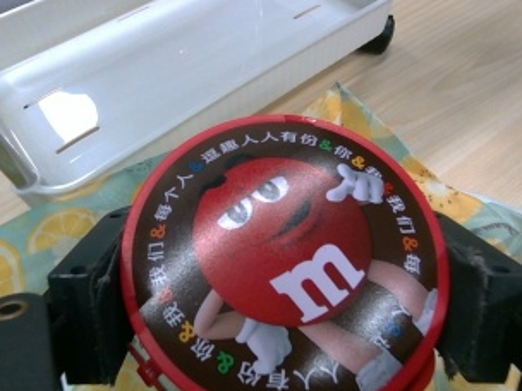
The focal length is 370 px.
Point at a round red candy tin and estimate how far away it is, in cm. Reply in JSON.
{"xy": [285, 273], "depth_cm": 7.4}
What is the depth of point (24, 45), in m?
0.33
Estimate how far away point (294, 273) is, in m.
0.07
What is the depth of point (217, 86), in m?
0.30
